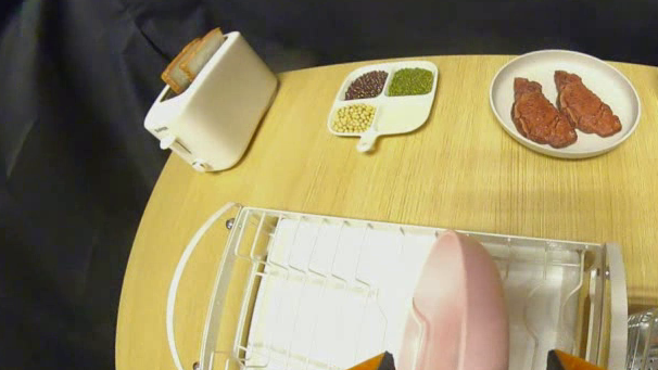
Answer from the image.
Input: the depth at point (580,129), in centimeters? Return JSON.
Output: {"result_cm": 34.1}
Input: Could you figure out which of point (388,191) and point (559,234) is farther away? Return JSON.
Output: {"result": "point (388,191)"}
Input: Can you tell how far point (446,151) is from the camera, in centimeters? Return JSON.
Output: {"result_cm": 41.8}
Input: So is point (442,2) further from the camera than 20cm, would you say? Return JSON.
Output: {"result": true}
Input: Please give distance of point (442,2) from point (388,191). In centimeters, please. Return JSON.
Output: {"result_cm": 37.2}
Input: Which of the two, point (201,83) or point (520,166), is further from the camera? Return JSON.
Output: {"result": "point (201,83)"}
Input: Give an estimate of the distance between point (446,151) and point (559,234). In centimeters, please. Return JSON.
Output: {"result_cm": 18.1}
